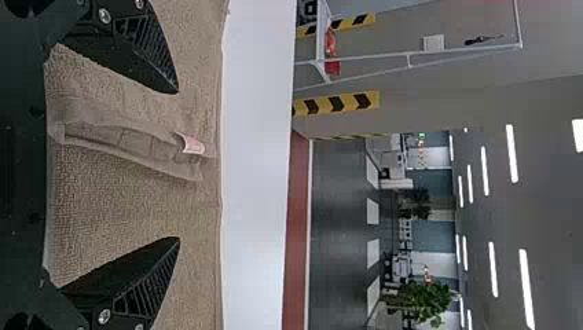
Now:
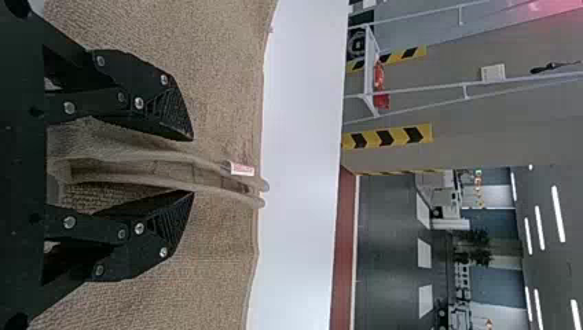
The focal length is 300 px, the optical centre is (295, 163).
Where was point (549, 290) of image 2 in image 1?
[474, 236]
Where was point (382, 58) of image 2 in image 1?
[334, 24]
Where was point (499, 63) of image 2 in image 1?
[439, 34]
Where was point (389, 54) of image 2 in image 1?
[341, 20]
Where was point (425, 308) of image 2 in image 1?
[373, 260]
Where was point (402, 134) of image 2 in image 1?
[352, 100]
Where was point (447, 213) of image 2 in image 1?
[394, 174]
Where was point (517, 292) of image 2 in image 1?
[450, 240]
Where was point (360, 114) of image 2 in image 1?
[313, 81]
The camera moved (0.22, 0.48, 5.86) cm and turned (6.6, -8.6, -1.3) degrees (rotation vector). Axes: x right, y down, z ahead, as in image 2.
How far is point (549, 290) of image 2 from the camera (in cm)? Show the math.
In image 1: (474, 236)
Lens distortion: small
Without the rotation = (474, 236) rotated by (-6.6, 8.6, 1.3) degrees = (548, 290)
Disparity in x = 548 − 549 = -1 px, too small to triangulate
Depth ≈ 786.5 cm
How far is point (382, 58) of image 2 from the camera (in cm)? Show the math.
In image 1: (334, 24)
Lens distortion: small
Without the rotation = (334, 24) rotated by (-6.6, 8.6, 1.3) degrees = (381, 62)
Disparity in y = 62 − 58 = 4 px, too small to triangulate
Depth ≈ 224.8 cm
